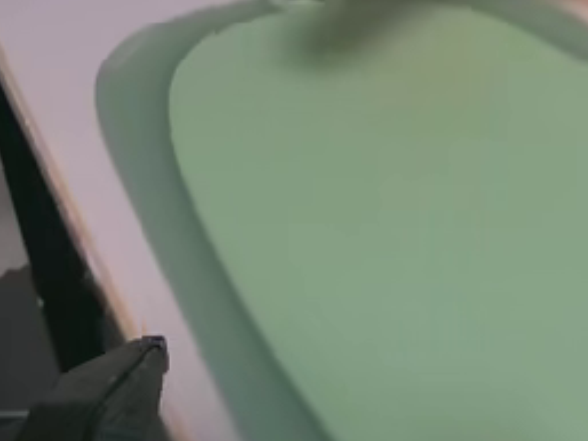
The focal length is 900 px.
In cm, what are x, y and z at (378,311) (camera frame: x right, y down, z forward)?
(2.5, 2.7, 26.1)

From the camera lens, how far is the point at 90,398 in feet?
0.35

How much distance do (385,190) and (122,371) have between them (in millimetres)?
198

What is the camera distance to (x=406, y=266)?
27.6cm

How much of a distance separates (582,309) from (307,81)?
0.15 metres

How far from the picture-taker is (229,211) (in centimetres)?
29.4

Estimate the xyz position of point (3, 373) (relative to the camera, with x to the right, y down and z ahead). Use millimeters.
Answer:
(-397, 212, 1244)

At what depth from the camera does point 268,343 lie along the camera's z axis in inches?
9.87

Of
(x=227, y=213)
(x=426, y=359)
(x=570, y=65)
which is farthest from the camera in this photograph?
(x=570, y=65)

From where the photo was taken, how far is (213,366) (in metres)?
0.24

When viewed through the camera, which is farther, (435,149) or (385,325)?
(435,149)

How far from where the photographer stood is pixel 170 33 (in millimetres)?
382

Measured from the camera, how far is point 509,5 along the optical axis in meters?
0.41

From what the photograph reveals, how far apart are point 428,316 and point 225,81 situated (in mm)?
139

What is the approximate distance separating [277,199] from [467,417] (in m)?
0.10

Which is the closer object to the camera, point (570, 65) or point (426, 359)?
point (426, 359)

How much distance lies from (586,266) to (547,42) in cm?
13.8

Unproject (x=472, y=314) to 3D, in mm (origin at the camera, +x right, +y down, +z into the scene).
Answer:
(52, 28, 261)

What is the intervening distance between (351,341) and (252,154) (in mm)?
92

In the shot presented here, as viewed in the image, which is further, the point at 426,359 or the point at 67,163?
the point at 67,163

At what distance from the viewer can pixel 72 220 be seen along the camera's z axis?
29.1cm

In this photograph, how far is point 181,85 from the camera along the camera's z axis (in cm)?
34.8

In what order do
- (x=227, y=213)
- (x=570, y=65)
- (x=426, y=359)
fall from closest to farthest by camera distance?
(x=426, y=359) < (x=227, y=213) < (x=570, y=65)
